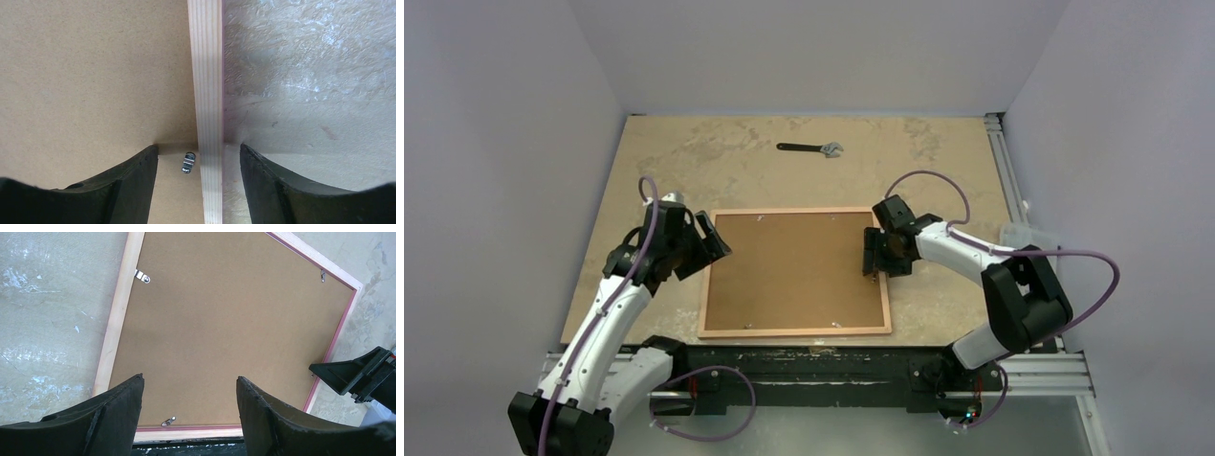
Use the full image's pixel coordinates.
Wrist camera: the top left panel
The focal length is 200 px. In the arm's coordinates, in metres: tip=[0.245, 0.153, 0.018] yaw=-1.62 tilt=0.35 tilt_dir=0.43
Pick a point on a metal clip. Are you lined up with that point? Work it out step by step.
Metal clip: at (188, 163)
Spot straight below the gripper: (199, 150)
Offset right in the image ~ -0.009 m
Offset up in the image ~ -0.014 m
Image right, in the arm's axes = (cos(yaw), sin(yaw)) = (cos(-1.62), sin(-1.62)) = (-0.049, -0.999)
Image up, in the arm's axes = (-sin(yaw), cos(yaw)) = (0.999, -0.049)
Move = offset right * image right + offset up * image up = -0.009 * (-0.049, -0.999) + (-0.014) * (0.999, -0.049) = (-0.014, 0.010) m
Goal = tip + move = (0.245, 0.153) + (-0.014, 0.010) = (0.231, 0.163) m
Length of the move = sqrt((-0.014)**2 + 0.010**2) = 0.017 m
Lined up (within 0.02 m)? 0.017 < 0.02, so yes
